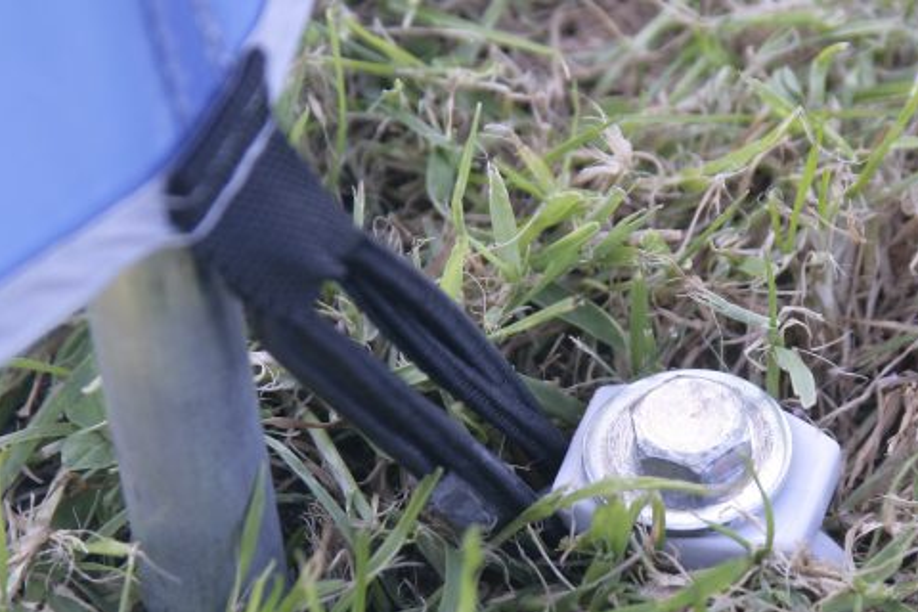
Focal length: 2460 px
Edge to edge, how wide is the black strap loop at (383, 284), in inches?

0.8 inches.

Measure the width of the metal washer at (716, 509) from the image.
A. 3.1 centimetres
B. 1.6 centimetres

A

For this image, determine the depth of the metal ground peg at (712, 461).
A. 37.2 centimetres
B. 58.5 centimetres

A

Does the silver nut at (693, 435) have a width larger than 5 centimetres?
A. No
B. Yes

A

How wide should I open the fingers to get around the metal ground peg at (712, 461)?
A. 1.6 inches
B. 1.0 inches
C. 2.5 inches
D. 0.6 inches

A

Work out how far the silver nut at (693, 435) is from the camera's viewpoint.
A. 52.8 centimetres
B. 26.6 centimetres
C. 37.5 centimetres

C

